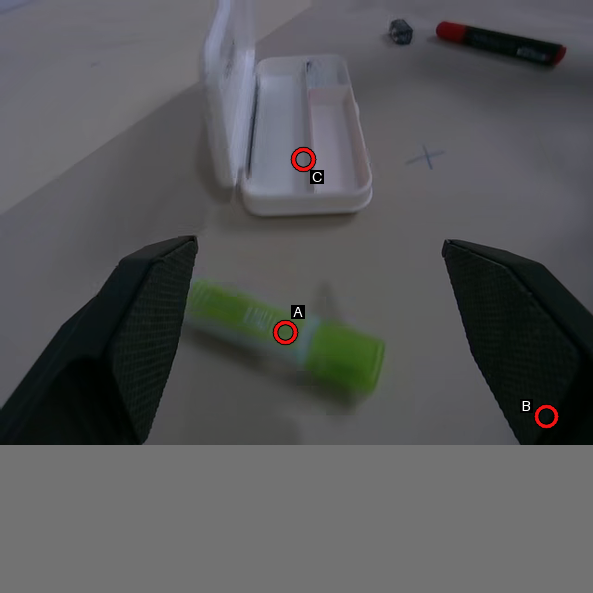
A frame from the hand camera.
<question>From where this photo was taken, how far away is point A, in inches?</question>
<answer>7 inches</answer>
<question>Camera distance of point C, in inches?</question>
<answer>11 inches</answer>
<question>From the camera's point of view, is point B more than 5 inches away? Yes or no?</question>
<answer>No</answer>
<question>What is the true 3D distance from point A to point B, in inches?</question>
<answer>5 inches</answer>
